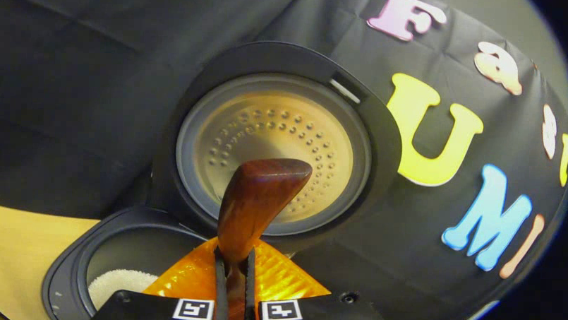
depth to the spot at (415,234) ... 603 millimetres
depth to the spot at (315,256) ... 690 millimetres
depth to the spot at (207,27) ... 708 millimetres
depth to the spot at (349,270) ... 646 millimetres
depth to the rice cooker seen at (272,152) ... 233 millimetres
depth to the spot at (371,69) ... 766 millimetres
